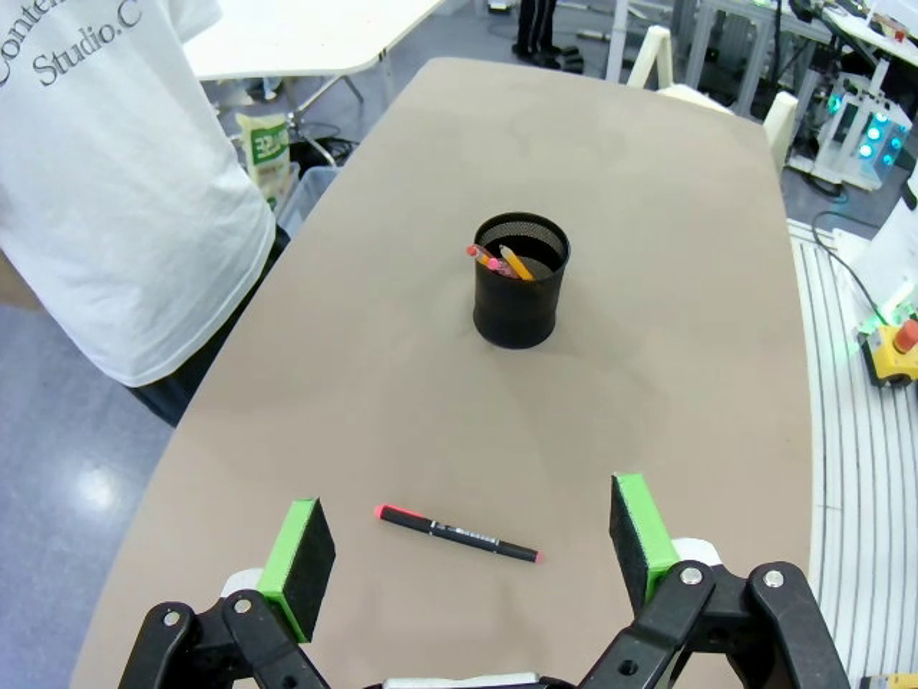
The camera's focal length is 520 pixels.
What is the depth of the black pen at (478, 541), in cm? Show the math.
Physical size ≈ 13.9 cm
Edges: (376, 509), (542, 561)
Size in the image = sqrt((542 - 376)^2 + (561 - 509)^2) = 174 px
Depth = focal length * physical size / size in the image = 520 * 13.9 / 174 = 41.5 cm
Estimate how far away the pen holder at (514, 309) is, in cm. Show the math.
Physical size ≈ 12.6 cm
Edges: (520, 348), (522, 213)
Size in the image = sqrt((522 - 520)^2 + (348 - 213)^2) = 135 px
Depth = focal length * physical size / size in the image = 520 * 12.6 / 135 = 48.5 cm
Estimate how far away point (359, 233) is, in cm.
58.8
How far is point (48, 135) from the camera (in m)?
0.35
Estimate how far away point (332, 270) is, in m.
0.56
